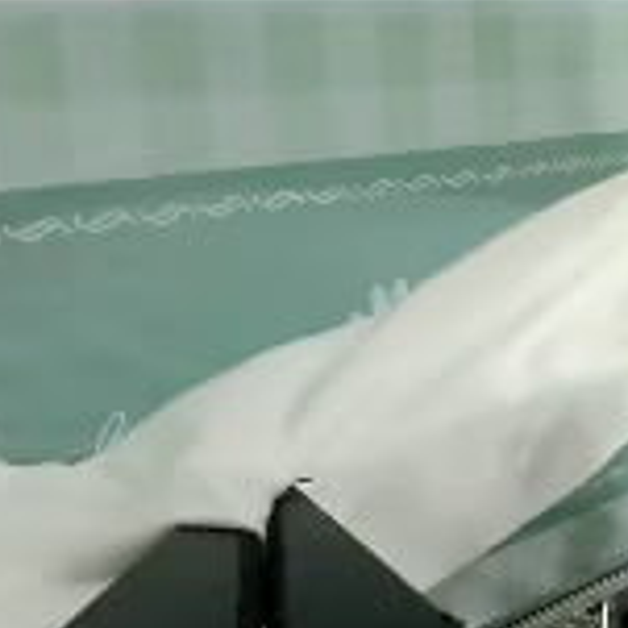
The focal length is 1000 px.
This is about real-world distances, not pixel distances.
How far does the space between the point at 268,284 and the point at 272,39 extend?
133mm

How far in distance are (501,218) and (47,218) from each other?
312 millimetres

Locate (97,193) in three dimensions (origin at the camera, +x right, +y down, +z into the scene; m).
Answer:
(-0.105, -0.059, 0.487)

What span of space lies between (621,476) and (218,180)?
40.6cm

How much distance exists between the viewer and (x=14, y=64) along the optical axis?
462 mm

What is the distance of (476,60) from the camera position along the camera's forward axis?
0.645m

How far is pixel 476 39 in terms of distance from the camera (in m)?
0.644

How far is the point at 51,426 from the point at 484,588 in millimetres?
332

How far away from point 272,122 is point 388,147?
0.278 feet

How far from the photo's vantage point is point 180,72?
1.689ft

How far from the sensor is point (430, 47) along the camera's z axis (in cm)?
62.0

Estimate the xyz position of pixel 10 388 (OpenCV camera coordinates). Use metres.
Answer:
(-0.141, 0.035, 0.457)

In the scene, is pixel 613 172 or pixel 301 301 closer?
pixel 301 301

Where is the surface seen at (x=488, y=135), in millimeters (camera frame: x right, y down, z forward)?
(112, -115, 652)

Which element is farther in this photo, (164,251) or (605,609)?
(605,609)

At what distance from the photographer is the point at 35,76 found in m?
0.468

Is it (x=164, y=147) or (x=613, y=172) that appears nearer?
(x=164, y=147)

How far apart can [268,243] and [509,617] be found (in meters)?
0.319

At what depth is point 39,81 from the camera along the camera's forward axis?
1.539 ft

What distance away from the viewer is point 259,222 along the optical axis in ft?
1.787

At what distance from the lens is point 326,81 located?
572 millimetres
